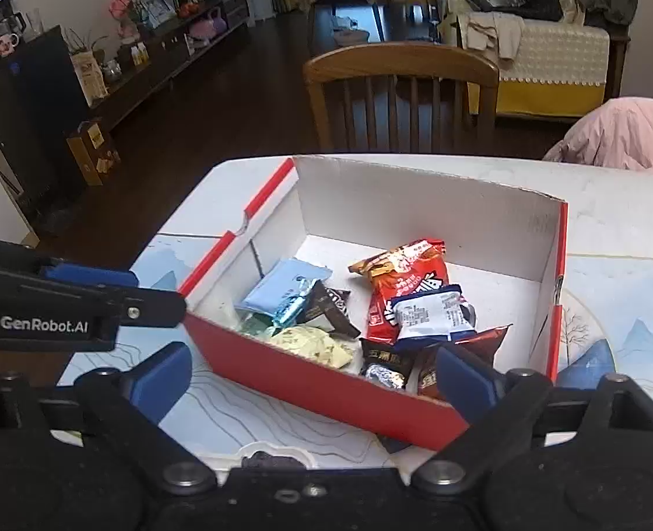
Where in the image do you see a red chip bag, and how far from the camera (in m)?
(403, 281), 0.405 m

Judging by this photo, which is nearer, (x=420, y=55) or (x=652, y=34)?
(x=420, y=55)

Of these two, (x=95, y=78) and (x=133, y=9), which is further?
(x=133, y=9)

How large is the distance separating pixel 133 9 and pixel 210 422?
11.020ft

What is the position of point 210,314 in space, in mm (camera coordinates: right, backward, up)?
(-100, -367, -43)

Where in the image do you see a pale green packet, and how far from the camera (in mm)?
(316, 346), 355 mm

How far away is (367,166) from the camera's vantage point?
0.42 metres

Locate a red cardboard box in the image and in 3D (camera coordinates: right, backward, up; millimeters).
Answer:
[325, 388], at (-1, -296, -86)

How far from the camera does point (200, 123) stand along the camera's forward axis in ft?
8.19

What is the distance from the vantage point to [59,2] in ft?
6.53

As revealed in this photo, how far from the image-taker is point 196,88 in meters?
2.96

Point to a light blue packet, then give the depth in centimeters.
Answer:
(283, 287), 40.6 centimeters

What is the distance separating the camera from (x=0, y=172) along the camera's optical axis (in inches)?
68.85

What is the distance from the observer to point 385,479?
0.189 feet

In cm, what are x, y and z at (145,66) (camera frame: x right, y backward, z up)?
(-123.8, -257.0, 135.1)

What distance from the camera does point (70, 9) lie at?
2.10 m

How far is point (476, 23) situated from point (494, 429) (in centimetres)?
190.8

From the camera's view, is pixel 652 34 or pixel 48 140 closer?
pixel 652 34

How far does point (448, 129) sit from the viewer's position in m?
2.12

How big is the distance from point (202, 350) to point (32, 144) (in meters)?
2.12

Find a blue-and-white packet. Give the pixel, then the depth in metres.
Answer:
(433, 313), 0.345 metres

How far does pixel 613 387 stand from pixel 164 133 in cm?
275.8
